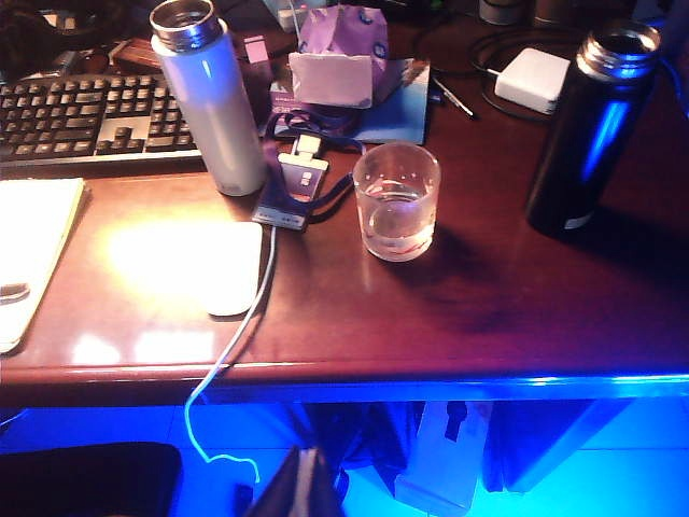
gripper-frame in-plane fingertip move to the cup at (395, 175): 1.9 inches to the right, 3.3 inches down.
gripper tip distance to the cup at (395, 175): 16.3 inches.
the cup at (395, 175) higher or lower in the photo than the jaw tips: Higher.
